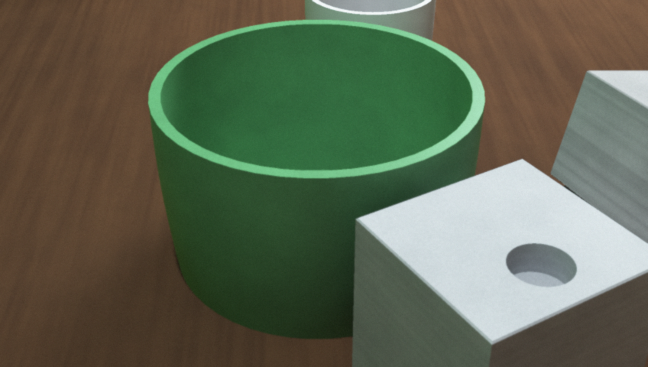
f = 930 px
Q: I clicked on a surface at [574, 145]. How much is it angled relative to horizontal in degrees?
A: 77
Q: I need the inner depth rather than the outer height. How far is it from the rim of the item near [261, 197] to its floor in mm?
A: 65
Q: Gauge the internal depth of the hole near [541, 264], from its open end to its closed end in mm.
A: 10
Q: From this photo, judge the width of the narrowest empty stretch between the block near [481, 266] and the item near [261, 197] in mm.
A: 10
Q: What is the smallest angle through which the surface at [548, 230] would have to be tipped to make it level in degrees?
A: 0
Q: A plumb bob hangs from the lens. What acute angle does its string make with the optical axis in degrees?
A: 57
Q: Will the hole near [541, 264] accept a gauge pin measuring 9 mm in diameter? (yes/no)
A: Yes
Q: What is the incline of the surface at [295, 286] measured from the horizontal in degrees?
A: 85
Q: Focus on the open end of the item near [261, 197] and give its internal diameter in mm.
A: 107
